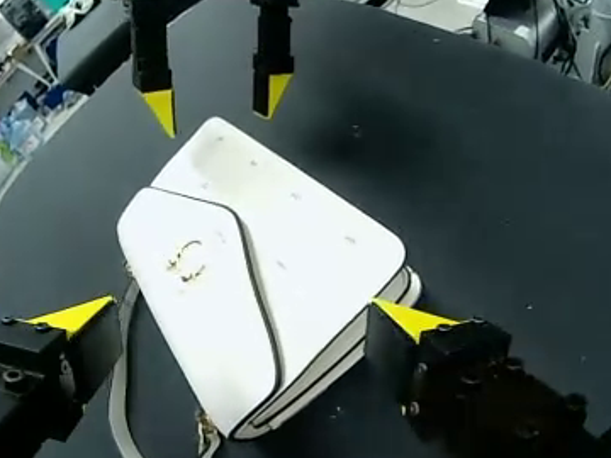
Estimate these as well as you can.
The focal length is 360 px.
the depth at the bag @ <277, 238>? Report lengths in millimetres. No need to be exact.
196 mm, roughly.
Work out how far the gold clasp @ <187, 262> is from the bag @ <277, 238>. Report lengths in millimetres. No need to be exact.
The distance is about 62 mm.
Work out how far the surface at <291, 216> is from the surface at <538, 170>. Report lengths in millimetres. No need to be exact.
approx 174 mm
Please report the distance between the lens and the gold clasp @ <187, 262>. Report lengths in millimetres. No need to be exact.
Estimated at 214 mm.
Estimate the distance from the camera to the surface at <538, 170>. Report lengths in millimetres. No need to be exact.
The surface at <538, 170> sits about 208 mm away.
